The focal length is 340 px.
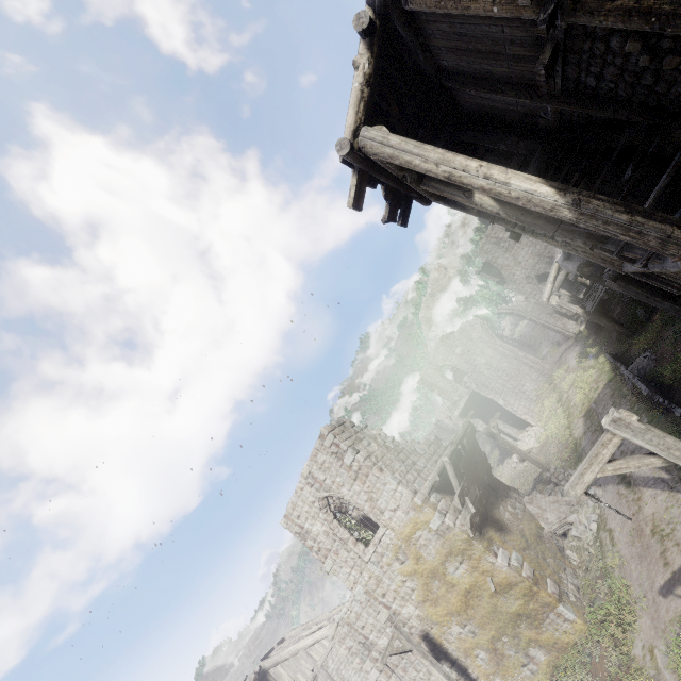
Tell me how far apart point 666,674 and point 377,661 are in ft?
43.5

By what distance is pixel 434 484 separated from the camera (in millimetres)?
14766

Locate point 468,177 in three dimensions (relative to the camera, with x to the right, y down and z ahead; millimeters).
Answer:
(1980, -2522, 5258)

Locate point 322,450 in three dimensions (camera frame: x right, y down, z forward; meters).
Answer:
(-0.81, 5.07, 15.68)

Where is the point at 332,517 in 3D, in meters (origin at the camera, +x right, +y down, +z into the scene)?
(-0.37, 8.26, 15.87)

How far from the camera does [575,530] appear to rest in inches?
558

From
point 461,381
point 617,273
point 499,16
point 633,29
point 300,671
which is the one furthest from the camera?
point 461,381

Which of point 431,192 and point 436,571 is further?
point 436,571

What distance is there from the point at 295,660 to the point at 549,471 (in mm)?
20214

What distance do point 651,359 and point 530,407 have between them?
15575 mm

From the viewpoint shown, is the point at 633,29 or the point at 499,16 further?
the point at 499,16

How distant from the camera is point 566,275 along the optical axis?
26109 mm

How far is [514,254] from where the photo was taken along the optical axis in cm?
3209

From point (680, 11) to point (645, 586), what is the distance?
42.7ft

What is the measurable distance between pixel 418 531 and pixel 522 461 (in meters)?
16.9

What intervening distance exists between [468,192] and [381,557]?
14.4 m

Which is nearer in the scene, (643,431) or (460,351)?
(643,431)

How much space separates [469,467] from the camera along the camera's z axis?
14945 millimetres

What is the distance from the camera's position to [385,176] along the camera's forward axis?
757cm

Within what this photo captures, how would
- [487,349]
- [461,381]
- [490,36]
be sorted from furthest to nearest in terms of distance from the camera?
[461,381] → [487,349] → [490,36]

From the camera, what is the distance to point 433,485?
14.6m

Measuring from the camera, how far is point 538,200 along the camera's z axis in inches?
189

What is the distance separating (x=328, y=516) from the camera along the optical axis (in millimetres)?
15820
